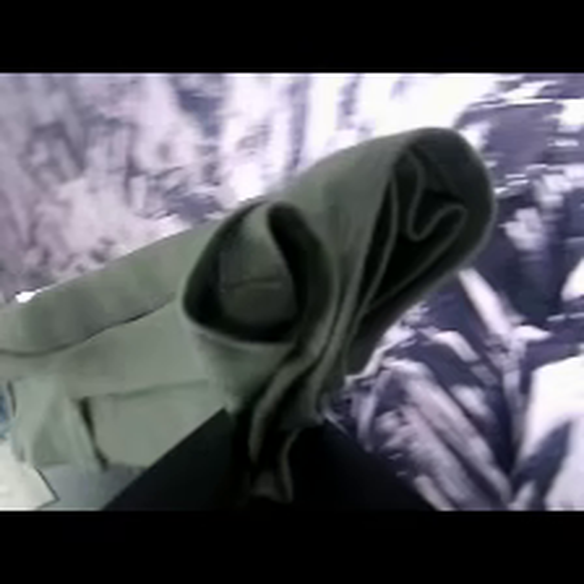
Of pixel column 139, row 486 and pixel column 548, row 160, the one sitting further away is pixel column 548, row 160.
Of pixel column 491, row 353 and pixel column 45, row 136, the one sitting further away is pixel column 45, row 136.
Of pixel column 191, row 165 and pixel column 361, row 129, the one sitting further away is pixel column 191, row 165.
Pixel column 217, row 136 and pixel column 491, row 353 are 170 millimeters apart.
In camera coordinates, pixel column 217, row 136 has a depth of 306 millimeters.
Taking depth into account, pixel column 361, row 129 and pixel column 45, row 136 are 292 millimeters apart.
